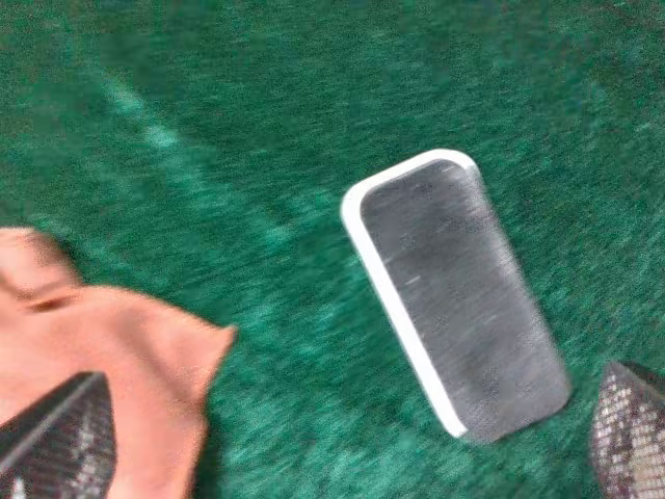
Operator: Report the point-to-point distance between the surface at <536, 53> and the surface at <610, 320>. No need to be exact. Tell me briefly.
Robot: approx 5 inches
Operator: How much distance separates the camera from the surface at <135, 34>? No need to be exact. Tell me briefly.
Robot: 11 inches or so.
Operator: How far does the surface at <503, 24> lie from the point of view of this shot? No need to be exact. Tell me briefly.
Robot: 12 inches from the camera.
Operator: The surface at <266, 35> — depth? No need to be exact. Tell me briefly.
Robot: Close to 11 inches.
